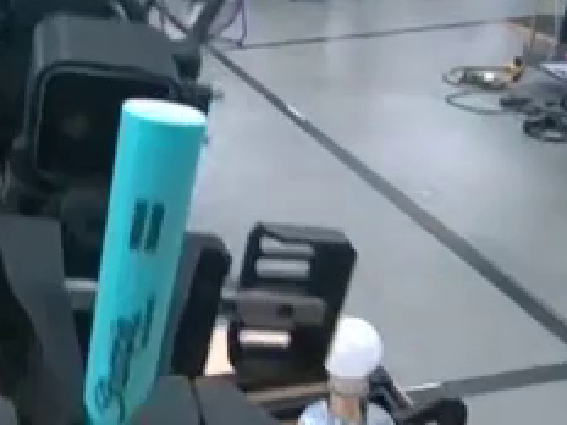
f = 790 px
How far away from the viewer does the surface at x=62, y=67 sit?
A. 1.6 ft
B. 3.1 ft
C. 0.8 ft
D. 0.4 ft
C
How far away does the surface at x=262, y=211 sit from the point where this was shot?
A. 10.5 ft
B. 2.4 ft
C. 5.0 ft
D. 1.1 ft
A
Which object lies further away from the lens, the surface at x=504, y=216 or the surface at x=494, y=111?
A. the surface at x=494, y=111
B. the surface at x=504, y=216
A
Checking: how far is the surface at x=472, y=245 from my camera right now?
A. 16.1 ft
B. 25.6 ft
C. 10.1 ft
C
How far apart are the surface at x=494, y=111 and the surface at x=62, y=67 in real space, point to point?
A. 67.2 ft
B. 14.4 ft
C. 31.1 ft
B
